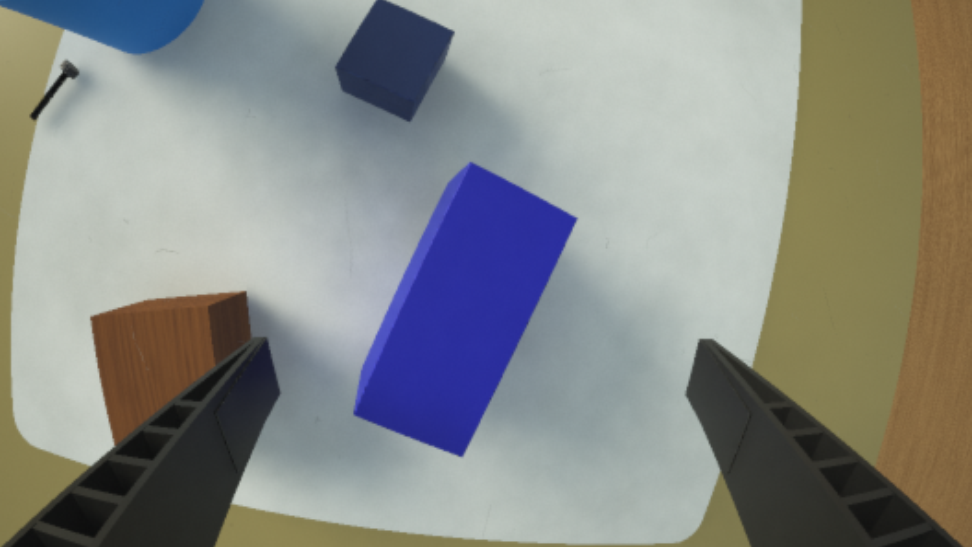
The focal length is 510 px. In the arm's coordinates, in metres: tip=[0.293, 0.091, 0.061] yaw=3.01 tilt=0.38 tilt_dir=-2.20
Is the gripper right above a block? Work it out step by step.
Block: pixel (461, 310)
Spot straight below the gripper: (467, 348)
Gap right in the picture: about -0.001 m
Gap up in the picture: about 0.010 m
Picture right, in the arm's axes = (cos(yaw), sin(yaw)) = (cos(3.01), sin(3.01)) = (-0.991, 0.131)
Picture up, in the arm's axes = (-sin(yaw), cos(yaw)) = (-0.131, -0.991)
Move = gap right * picture right + gap up * picture up = -0.001 * (-0.991, 0.131) + 0.010 * (-0.131, -0.991) = (0.000, -0.010) m
Target = tip + move = (0.293, 0.091) + (0.000, -0.010) = (0.293, 0.081) m
Distance to move = sqrt(0.000^2 + (-0.010)^2) = 0.010 m
Lined up (within 0.02 m)? 0.010 < 0.02, so yes
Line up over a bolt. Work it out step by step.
Bolt: pixel (56, 87)
Spot straight below the gripper: (467, 348)
Gap right in the picture: about -0.166 m
Gap up in the picture: about 0.100 m
Picture right, in the arm's axes = (cos(yaw), sin(yaw)) = (cos(3.01), sin(3.01)) = (-0.991, 0.131)
Picture up, in the arm's axes = (-sin(yaw), cos(yaw)) = (-0.131, -0.991)
Move = gap right * picture right + gap up * picture up = -0.166 * (-0.991, 0.131) + 0.100 * (-0.131, -0.991) = (0.151, -0.121) m
Target = tip + move = (0.293, 0.091) + (0.151, -0.121) = (0.444, -0.030) m
Distance to move = sqrt(0.151^2 + (-0.121)^2) = 0.193 m
Already lined up (within 0.02 m)? 0.193 >= 0.02, so no
